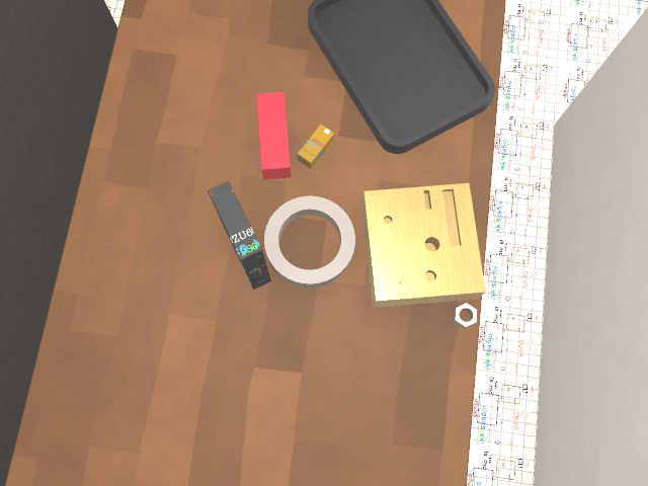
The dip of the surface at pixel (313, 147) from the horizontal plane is 1°.
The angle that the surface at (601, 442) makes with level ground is 90°.
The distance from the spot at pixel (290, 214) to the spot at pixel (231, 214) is 14.6cm.
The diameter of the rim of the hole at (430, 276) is 1.4cm.
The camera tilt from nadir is 15°.
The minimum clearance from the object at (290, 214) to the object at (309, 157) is 4.4cm.
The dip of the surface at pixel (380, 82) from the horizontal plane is 0°.
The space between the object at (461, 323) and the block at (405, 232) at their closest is 0.6cm.
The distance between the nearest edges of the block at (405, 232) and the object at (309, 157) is 7.8cm.
